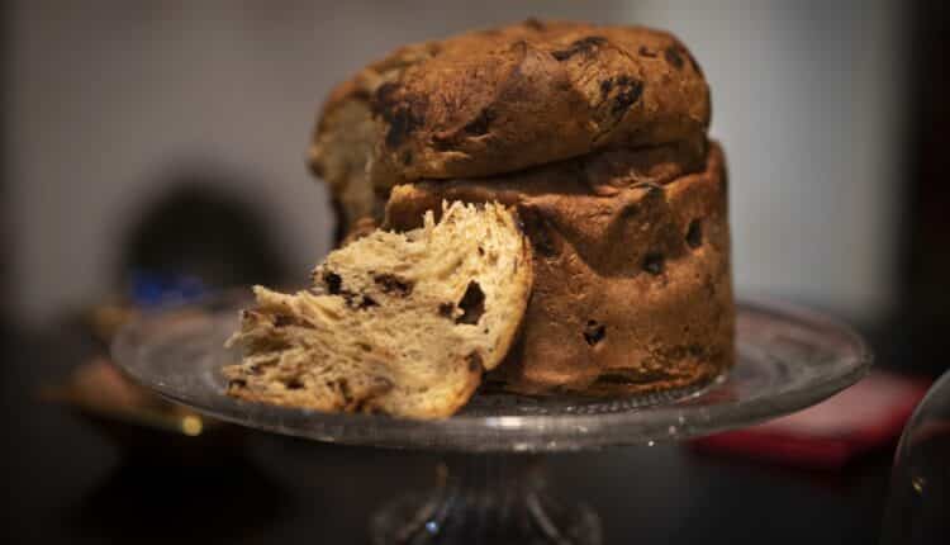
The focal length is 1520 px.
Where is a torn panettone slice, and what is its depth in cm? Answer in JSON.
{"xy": [392, 321], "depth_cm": 56.0}
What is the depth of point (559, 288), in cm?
59.9
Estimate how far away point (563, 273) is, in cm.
60.0
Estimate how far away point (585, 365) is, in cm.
59.8
